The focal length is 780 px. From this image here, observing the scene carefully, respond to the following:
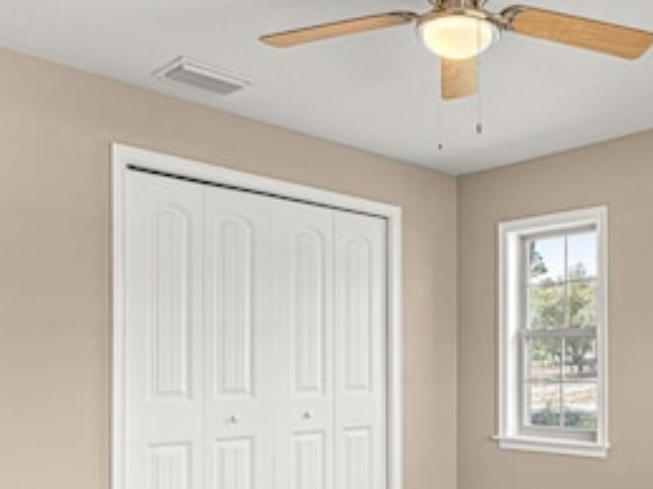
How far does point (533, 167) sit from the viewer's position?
479 centimetres

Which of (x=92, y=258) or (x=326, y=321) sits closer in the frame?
(x=92, y=258)

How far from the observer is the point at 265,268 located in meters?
4.36

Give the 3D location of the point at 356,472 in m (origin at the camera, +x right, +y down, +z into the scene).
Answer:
(0.18, 1.37, 4.60)

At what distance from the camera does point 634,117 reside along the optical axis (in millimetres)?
3934

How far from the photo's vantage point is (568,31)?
2394 mm

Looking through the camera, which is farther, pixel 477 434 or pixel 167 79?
pixel 477 434

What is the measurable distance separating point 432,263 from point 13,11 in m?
2.75

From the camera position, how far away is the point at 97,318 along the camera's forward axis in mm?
3714

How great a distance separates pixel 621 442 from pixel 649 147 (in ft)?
5.37

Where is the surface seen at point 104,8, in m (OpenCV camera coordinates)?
(-0.76, -0.83, 3.17)

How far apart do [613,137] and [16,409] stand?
3250 millimetres

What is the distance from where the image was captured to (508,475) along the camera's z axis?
4.67 metres

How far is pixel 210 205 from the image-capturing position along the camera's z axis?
420cm

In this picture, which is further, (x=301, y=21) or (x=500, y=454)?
(x=500, y=454)

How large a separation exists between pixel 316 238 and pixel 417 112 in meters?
0.98

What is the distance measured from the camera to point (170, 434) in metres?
3.90

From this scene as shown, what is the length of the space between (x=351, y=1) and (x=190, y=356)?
6.42 ft

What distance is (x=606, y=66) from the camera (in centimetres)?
332

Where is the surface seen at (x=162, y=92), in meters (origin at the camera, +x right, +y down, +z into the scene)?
(-0.73, -0.70, 4.04)

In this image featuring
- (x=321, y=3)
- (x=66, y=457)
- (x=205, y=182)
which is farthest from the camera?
(x=205, y=182)

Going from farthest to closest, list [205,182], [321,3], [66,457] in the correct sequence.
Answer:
[205,182], [66,457], [321,3]

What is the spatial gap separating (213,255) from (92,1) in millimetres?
1419
